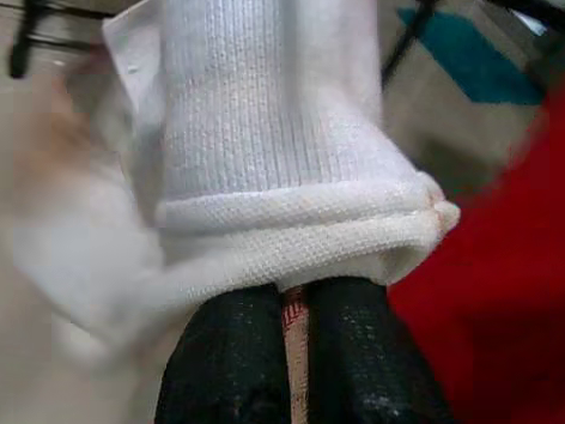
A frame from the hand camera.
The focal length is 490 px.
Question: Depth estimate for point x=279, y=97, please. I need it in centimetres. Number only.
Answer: 9.0

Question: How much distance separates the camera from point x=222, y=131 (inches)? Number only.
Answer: 3.5

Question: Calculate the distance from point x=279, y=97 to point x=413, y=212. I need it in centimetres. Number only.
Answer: 3.2

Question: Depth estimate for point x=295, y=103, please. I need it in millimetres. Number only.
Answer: 89

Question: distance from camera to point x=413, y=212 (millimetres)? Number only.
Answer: 79

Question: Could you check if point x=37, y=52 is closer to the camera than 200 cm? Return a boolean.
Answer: true

